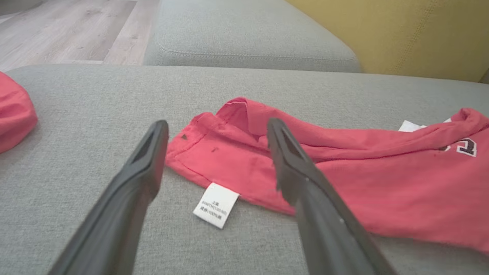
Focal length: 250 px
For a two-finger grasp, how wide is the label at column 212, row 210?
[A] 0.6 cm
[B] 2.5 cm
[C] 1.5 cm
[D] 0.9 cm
B
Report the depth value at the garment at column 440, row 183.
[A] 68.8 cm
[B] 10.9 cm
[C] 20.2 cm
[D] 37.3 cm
C
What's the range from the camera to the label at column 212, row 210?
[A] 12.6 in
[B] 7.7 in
B
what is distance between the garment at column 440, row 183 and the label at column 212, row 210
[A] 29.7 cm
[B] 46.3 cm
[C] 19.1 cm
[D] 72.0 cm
C
